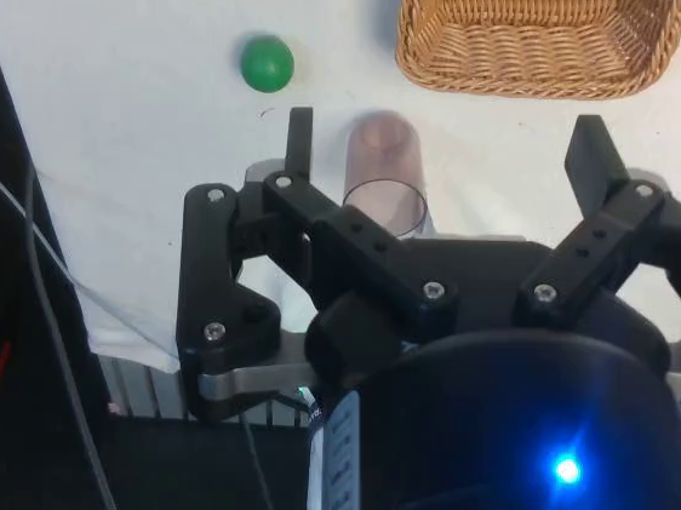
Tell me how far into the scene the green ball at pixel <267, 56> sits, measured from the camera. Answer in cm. 57.6 centimetres from the camera.
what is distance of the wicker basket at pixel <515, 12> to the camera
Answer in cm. That's 56.2 centimetres.
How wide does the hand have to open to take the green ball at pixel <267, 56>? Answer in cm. I'd estimate 4.2 centimetres.
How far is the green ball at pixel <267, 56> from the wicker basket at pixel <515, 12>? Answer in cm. It comes to 19.2 centimetres.
